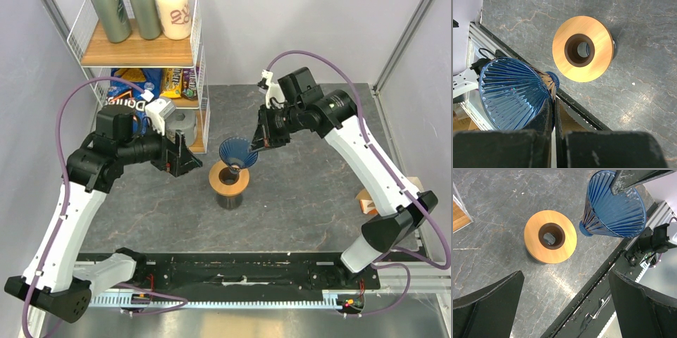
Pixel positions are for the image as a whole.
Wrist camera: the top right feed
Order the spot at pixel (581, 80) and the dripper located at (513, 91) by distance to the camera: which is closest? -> the dripper located at (513, 91)
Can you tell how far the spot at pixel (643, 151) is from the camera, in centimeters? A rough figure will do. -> 3cm
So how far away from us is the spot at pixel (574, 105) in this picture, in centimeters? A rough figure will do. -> 51cm
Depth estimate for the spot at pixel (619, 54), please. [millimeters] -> 383mm
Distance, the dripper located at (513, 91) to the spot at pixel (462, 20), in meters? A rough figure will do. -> 0.68m
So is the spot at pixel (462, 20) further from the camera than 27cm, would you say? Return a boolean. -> true
